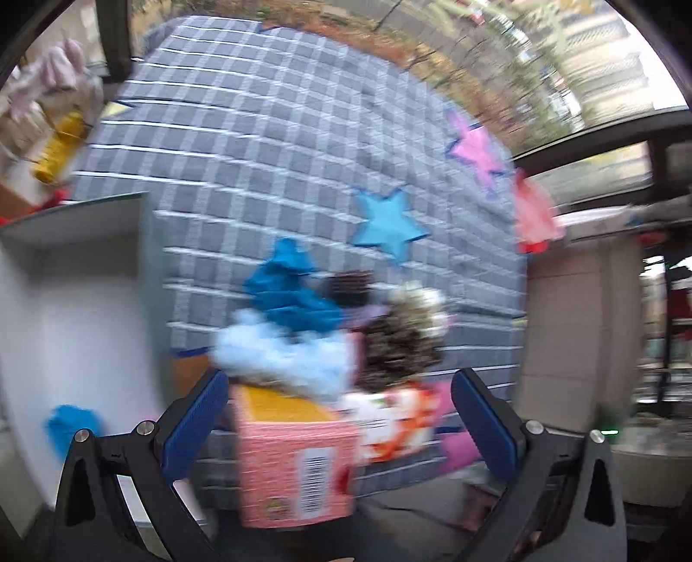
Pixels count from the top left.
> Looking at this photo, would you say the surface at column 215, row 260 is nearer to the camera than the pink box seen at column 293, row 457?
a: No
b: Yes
a
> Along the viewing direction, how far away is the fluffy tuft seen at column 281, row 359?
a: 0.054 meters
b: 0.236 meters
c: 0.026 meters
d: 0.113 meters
b
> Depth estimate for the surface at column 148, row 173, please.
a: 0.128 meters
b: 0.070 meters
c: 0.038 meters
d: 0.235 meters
d
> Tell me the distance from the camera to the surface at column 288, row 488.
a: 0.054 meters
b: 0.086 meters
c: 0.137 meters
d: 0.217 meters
c
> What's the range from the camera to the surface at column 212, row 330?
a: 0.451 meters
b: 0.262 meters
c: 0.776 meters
b
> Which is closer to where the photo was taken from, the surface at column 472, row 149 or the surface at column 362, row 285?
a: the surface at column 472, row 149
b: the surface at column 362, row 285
b
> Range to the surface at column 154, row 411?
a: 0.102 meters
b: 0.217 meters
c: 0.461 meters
b
